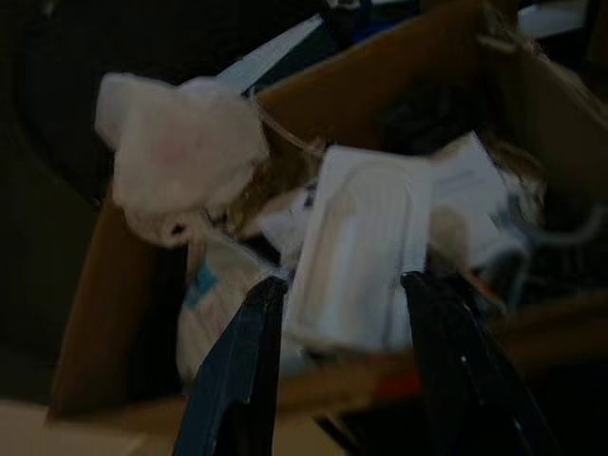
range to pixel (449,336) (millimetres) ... 79
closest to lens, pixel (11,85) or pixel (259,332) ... pixel (259,332)
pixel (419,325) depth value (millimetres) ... 92
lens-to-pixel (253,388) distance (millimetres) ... 69
